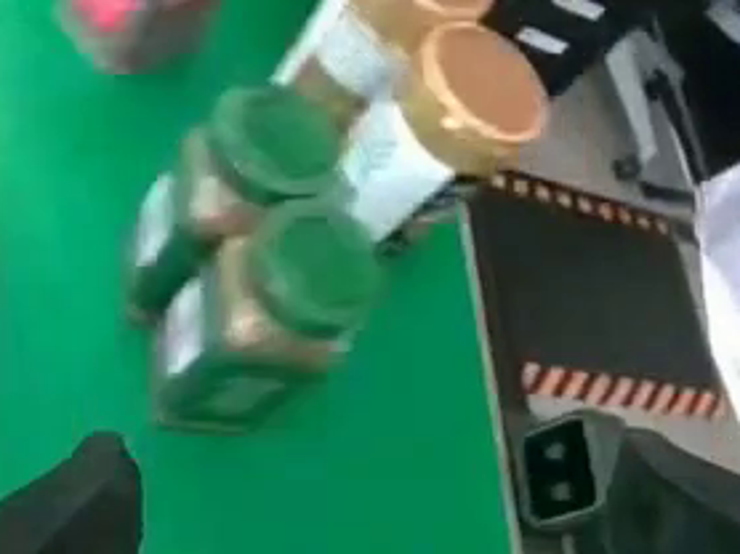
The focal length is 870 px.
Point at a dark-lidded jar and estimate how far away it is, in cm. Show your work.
Position in the image: (264, 318)
Edge pixels: (206, 269), (315, 378)
Apparent size = sqrt((315 - 206)^2 + (378 - 269)^2) = 154 px
Actual size: about 5.0 cm
Depth = focal length * actual size / apparent size = 870 * 5.0 / 154 = 28.2 cm
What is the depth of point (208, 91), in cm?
42.1
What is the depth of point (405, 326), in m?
0.416
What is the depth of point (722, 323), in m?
2.044
